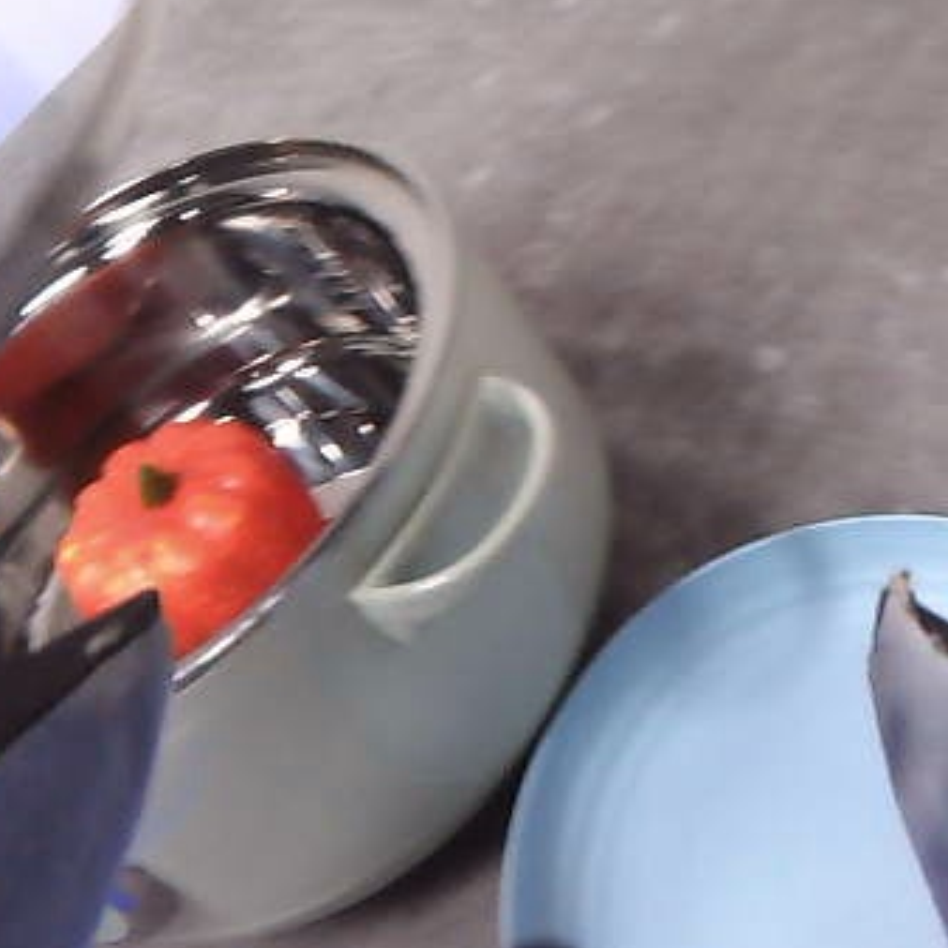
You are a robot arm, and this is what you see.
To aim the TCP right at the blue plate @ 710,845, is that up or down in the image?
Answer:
down
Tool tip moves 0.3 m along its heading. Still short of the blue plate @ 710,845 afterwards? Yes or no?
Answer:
no
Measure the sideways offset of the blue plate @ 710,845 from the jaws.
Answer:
right 0.053 m
